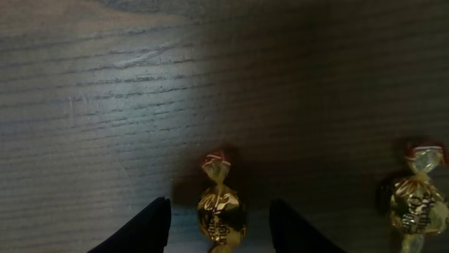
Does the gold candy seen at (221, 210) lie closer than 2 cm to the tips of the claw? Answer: yes
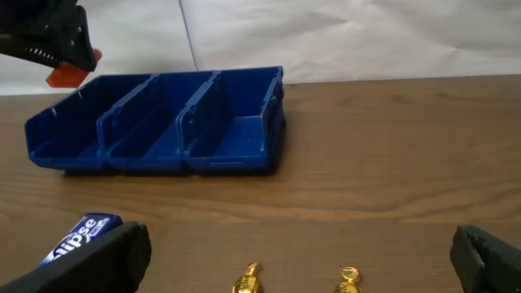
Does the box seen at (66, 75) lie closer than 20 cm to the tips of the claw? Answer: no
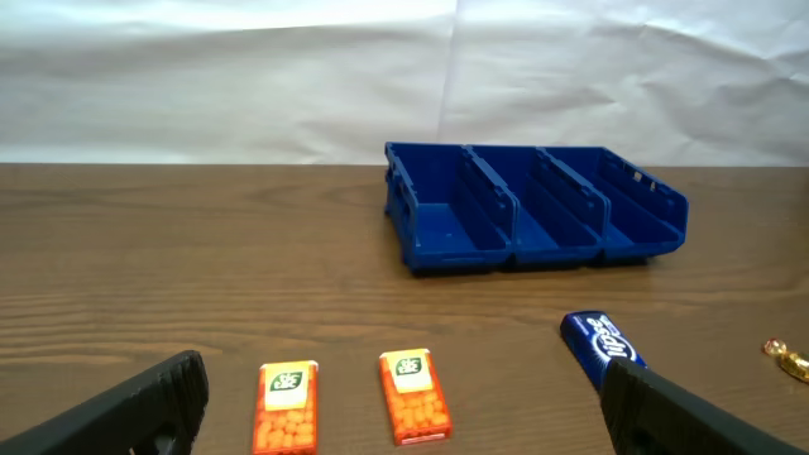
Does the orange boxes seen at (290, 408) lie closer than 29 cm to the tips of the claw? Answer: yes
